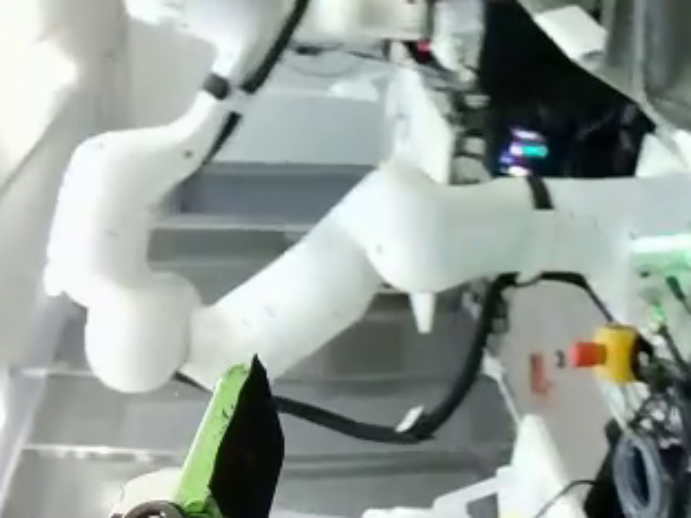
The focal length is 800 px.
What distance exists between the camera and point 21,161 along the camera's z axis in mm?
3679

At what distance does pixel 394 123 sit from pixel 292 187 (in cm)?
270.3

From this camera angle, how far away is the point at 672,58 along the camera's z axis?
21.64 inches

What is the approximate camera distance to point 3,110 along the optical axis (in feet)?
11.245

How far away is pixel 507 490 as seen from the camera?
1.249 metres

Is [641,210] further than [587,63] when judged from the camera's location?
Yes

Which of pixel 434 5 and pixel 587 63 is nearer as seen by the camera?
pixel 587 63

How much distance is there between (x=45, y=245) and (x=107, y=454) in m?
1.234

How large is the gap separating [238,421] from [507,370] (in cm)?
393.2

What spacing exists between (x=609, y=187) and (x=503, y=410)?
3290 mm

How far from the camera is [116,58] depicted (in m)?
5.204

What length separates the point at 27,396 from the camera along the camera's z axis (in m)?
3.678

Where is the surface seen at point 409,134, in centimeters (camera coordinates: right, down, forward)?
(18.9, -37.0, 240.3)

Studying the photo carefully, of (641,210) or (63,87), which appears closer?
(641,210)

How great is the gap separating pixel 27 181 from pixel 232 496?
159.58 inches

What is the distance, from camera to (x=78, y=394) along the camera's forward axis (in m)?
3.796

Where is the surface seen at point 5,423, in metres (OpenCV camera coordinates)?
(-1.572, 0.769, 3.485)

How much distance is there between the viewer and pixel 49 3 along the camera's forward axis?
3847mm

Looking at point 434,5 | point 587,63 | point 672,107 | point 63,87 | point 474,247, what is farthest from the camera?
point 63,87

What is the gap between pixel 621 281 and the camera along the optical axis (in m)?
0.905

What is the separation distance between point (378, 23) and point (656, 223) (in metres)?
1.181

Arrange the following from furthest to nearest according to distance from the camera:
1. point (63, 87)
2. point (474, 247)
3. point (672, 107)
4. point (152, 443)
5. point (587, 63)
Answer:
point (63, 87), point (152, 443), point (474, 247), point (587, 63), point (672, 107)

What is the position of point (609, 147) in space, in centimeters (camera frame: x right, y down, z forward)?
(86.2, -35.9, 254.9)
